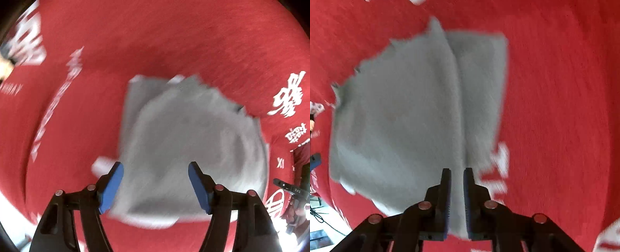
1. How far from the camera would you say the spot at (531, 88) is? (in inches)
6.4 inches
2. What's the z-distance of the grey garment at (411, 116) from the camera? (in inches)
9.0 inches
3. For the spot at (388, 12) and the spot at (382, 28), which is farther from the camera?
The spot at (382, 28)
